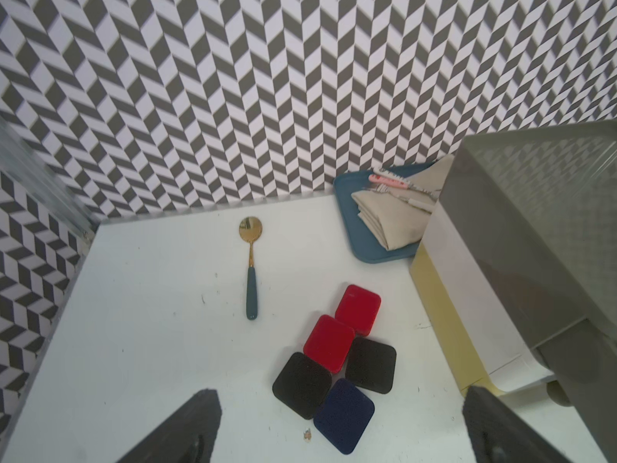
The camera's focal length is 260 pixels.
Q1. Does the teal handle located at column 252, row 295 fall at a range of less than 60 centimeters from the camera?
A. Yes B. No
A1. A.

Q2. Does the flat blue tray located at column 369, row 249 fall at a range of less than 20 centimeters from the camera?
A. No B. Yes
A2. A.

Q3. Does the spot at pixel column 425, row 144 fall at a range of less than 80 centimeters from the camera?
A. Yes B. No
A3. A.

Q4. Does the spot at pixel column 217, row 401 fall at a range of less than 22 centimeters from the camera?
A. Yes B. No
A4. A.

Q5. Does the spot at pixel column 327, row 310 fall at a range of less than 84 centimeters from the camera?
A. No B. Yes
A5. B.

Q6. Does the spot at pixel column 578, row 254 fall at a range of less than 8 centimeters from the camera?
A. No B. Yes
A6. A.

